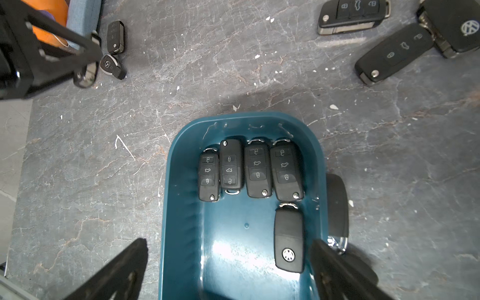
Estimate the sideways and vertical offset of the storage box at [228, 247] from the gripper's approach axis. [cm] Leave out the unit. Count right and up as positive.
(-0.5, -12.3)
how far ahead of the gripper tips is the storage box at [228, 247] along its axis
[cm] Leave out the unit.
8.6
